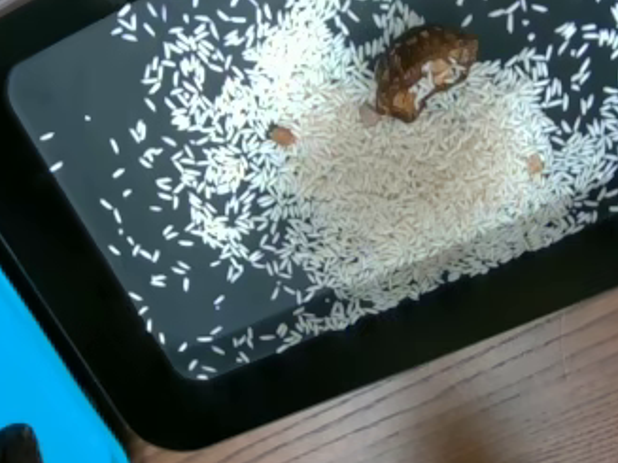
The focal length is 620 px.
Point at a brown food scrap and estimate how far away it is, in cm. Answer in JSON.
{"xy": [433, 51], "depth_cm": 22.4}
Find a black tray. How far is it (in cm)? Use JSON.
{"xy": [180, 411], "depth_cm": 28.7}
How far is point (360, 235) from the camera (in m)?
0.27
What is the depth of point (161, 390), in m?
0.29
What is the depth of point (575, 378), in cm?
30.1
